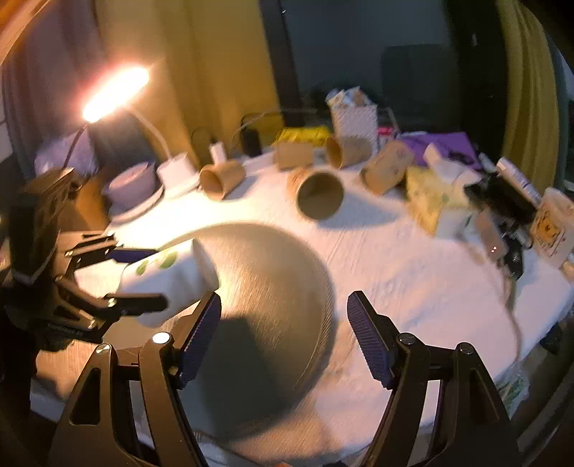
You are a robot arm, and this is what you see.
the depth at the spot at pixel (278, 142)? Give it in millimeters. Roughly is fine. Number only. 447
How far do you reckon the spot at pixel (314, 416) is from the spot at pixel (278, 142)? Give it in millimeters. Roughly is fine. Number only. 469
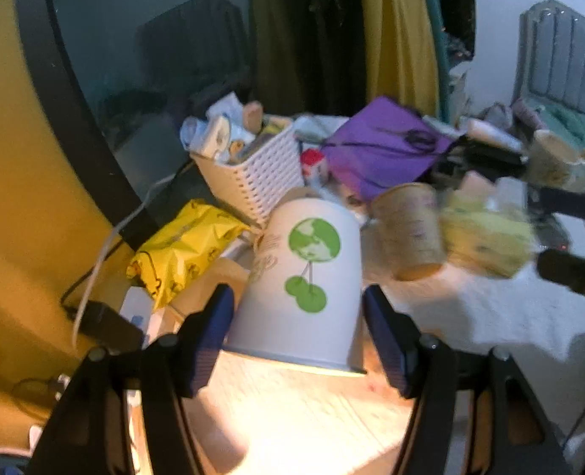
the depth at the spot at pixel (79, 235)? Give it in millimeters. Roughly is fine. Number only. 175
How far do you reckon the spot at pixel (428, 176) is from the spot at pixel (130, 203)? Give it in millimeters. Roughly is fine. Number only. 396
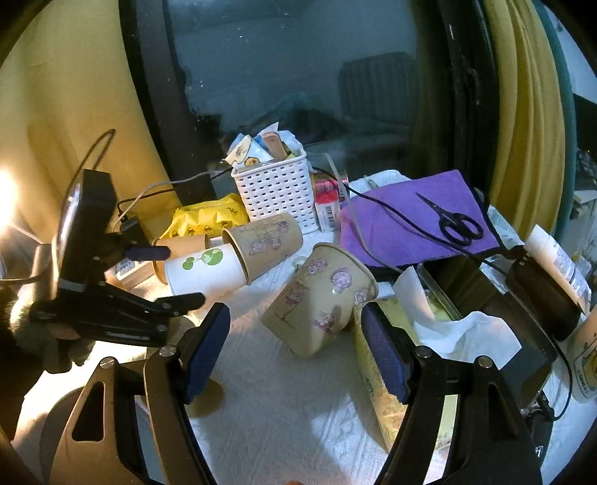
the depth at the spot at pixel (121, 198)? Give it in millimeters. Roughly is fine. Number only. 288
How far do you reckon the spot at pixel (339, 225) is from the spot at pixel (159, 204)? Give it in millimeters. Roughly is fine. Number only. 292
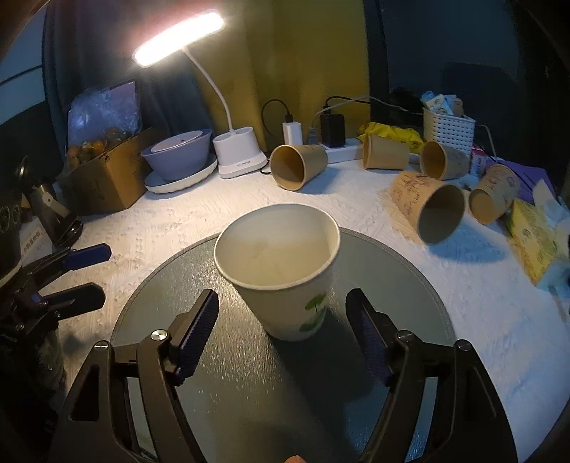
the depth at the spot at pixel (314, 111)? Give it in millimeters. Roughly is fine. Number only. 387
How far do you reckon the spot at pixel (314, 111) is from the spot at pixel (192, 185)? Give it in millimeters. Roughly is fine. Number only. 280
